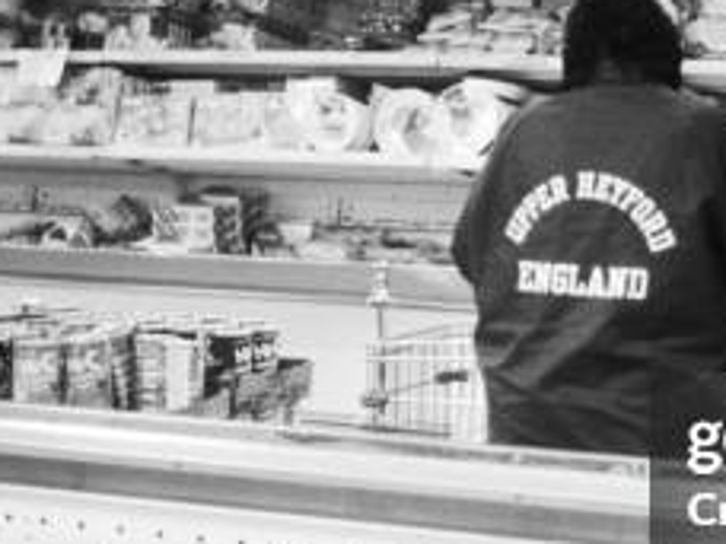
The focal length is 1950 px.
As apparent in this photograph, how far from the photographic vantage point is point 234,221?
6.59m

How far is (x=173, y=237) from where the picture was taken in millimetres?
6617

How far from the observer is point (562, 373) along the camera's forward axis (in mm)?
3139

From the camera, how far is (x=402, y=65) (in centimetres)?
601

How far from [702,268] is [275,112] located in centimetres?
329

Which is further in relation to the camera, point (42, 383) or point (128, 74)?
point (128, 74)

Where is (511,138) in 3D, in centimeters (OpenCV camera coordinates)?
(25, -22, 326)

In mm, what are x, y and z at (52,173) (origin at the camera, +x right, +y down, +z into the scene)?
(-1137, -363, 7222)

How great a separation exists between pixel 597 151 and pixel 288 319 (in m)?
3.26

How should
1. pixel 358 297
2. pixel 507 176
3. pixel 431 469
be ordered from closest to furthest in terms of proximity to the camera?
pixel 431 469 → pixel 507 176 → pixel 358 297

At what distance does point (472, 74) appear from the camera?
6.08 metres

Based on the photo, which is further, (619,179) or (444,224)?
(444,224)

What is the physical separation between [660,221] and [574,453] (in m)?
0.50

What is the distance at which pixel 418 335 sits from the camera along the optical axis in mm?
4349

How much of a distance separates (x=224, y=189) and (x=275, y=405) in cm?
285

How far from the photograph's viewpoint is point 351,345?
6214mm

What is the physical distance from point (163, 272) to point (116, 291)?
9.7 inches

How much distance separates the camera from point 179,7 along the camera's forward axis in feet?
21.2

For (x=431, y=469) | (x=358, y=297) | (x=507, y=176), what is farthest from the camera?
(x=358, y=297)

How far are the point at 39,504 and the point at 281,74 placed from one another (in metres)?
3.70

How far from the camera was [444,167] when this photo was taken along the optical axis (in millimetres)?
5903

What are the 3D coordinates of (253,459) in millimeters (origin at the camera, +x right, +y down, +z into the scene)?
(-158, 271, 2823)

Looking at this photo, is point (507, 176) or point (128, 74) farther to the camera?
point (128, 74)
